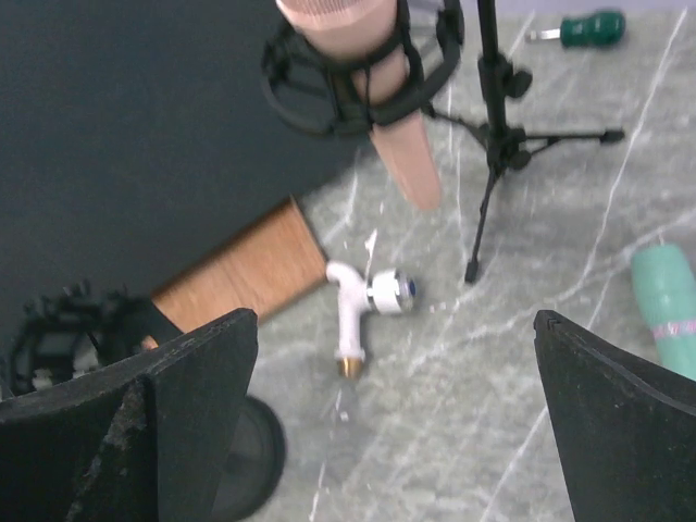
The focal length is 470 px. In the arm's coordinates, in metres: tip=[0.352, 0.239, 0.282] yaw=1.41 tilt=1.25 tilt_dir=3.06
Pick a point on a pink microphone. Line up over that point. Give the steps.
Pink microphone: pixel (376, 76)
Going straight down, the gripper lands at: (484, 395)
Offset right in the image ≈ -0.013 m
Offset up in the image ≈ 0.113 m
Image right, in the arm's axes = (cos(yaw), sin(yaw)) = (cos(1.41), sin(1.41)) = (0.160, 0.987)
Image up, in the arm's axes = (-sin(yaw), cos(yaw)) = (-0.987, 0.160)
Move = offset right × image right + offset up × image up = -0.013 × (0.160, 0.987) + 0.113 × (-0.987, 0.160) = (-0.114, 0.005) m
New position = tip + move = (0.352, 0.239) + (-0.114, 0.005) = (0.238, 0.244) m
Length of the move = √((-0.114)² + 0.005²) = 0.114 m
Lined up before moving (within 0.02 m)? 0.114 ≥ 0.02, so no
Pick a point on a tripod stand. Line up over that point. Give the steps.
Tripod stand: pixel (496, 131)
Going straight down, the gripper lands at: (484, 395)
Offset right in the image ≈ 0.031 m
Offset up in the image ≈ 0.198 m
Image right, in the arm's axes = (cos(yaw), sin(yaw)) = (cos(1.41), sin(1.41)) = (0.160, 0.987)
Image up, in the arm's axes = (-sin(yaw), cos(yaw)) = (-0.987, 0.160)
Move = offset right × image right + offset up × image up = 0.031 × (0.160, 0.987) + 0.198 × (-0.987, 0.160) = (-0.190, 0.062) m
New position = tip + move = (0.352, 0.239) + (-0.190, 0.062) = (0.162, 0.301) m
Length of the move = √((-0.190)² + 0.062²) = 0.200 m
Lined up before moving (within 0.02 m)? 0.200 ≥ 0.02, so no
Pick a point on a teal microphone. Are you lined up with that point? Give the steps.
Teal microphone: pixel (675, 310)
Going straight down, the gripper lands at: (484, 395)
Offset right in the image ≈ 0.148 m
Offset up in the image ≈ 0.053 m
Image right, in the arm's axes = (cos(yaw), sin(yaw)) = (cos(1.41), sin(1.41)) = (0.160, 0.987)
Image up, in the arm's axes = (-sin(yaw), cos(yaw)) = (-0.987, 0.160)
Move = offset right × image right + offset up × image up = 0.148 × (0.160, 0.987) + 0.053 × (-0.987, 0.160) = (-0.029, 0.155) m
New position = tip + move = (0.352, 0.239) + (-0.029, 0.155) = (0.323, 0.394) m
Length of the move = √((-0.029)² + 0.155²) = 0.158 m
Lined up (within 0.02 m)? 0.158 ≥ 0.02, so no
